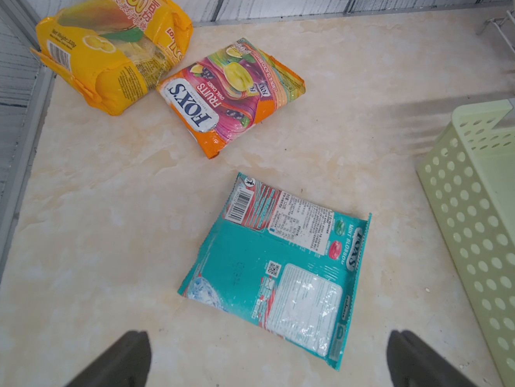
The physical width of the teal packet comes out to 15.1cm.
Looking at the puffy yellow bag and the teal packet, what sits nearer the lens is the teal packet.
